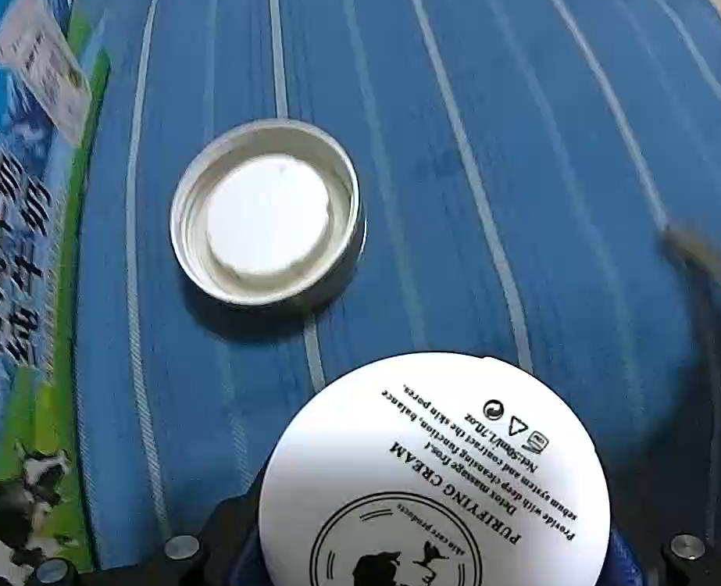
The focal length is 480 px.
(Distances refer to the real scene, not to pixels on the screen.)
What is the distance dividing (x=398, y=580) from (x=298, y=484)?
27 millimetres

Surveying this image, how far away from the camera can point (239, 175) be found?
0.528 ft

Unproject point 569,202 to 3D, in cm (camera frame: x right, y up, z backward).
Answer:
(8.1, 3.7, -17.4)

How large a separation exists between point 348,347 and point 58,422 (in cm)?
11.3

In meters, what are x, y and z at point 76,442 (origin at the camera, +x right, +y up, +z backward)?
(-0.112, -0.054, -0.156)

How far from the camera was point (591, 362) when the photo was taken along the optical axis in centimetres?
15.7

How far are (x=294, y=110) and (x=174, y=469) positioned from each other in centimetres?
14.8

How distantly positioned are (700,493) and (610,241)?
108 mm

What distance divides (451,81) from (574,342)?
0.121m

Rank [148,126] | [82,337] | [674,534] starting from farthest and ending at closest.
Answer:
1. [148,126]
2. [82,337]
3. [674,534]

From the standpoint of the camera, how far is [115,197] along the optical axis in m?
0.186

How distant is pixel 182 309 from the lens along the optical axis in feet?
0.561

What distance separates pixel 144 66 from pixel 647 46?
25.8 cm

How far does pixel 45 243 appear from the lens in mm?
152

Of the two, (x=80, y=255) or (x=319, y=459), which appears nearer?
(x=319, y=459)

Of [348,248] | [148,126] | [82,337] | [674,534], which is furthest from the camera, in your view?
[148,126]

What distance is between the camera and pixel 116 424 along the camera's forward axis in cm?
16.1

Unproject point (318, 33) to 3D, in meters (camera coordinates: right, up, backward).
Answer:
(-0.023, 0.122, -0.202)

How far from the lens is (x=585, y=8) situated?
0.667ft

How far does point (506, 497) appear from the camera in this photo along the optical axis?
79mm

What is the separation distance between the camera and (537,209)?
17.4 cm

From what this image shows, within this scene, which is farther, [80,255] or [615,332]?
[80,255]
